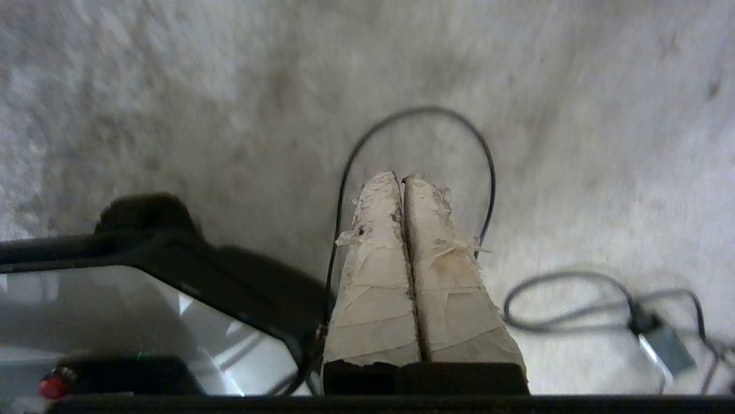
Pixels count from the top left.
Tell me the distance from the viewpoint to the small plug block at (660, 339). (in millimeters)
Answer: ~590 mm.
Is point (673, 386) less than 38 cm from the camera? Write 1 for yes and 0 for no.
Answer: 0
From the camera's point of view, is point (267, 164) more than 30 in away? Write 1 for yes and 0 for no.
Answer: 0
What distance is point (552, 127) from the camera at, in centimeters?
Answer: ~50 cm.
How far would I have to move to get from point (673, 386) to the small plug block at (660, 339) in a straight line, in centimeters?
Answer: ~13 cm.
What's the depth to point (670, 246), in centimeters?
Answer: ~56 cm.
